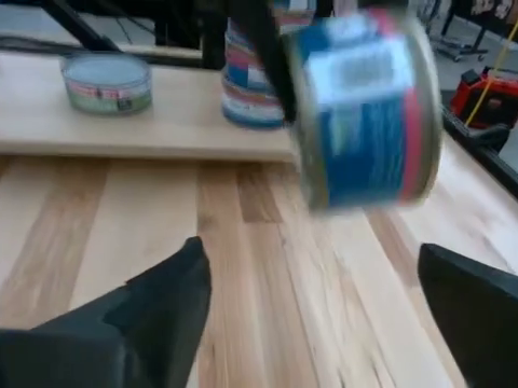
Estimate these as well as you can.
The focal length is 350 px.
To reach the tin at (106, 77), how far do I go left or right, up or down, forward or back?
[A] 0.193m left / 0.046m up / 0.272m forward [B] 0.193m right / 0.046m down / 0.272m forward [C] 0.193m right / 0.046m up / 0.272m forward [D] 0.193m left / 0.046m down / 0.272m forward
A
